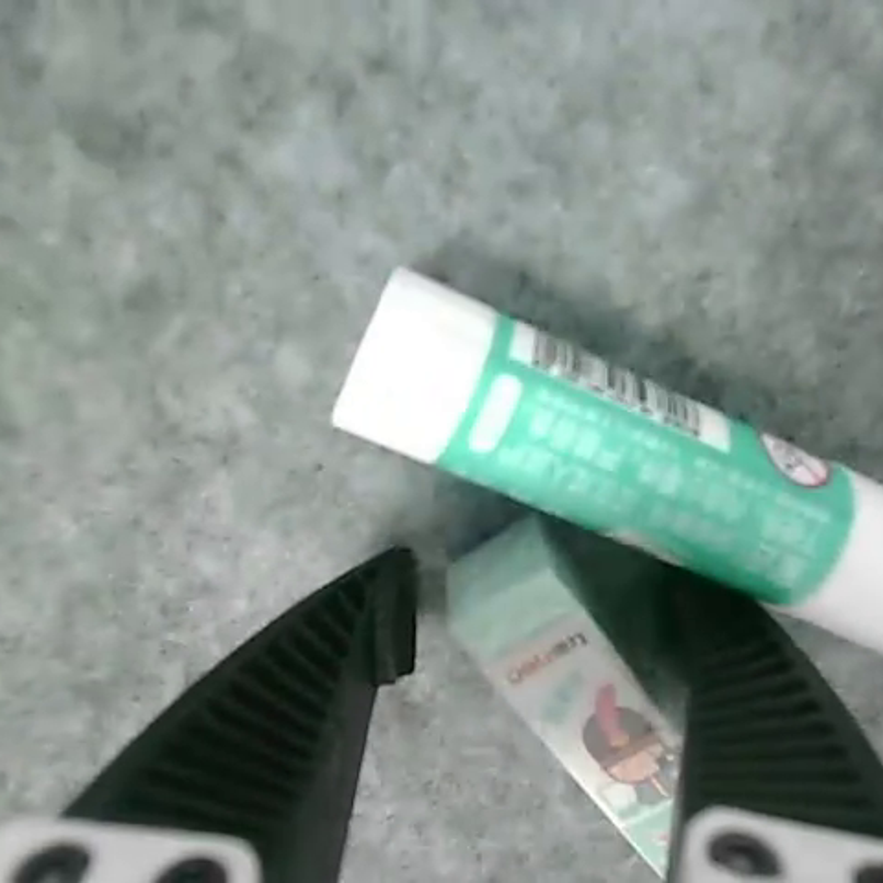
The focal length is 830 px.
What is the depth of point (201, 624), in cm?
13.0
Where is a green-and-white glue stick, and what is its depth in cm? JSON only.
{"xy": [663, 462], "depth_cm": 10.0}
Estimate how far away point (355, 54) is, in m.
0.103
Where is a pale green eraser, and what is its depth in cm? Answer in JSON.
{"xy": [565, 696], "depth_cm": 11.5}
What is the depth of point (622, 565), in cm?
12.5
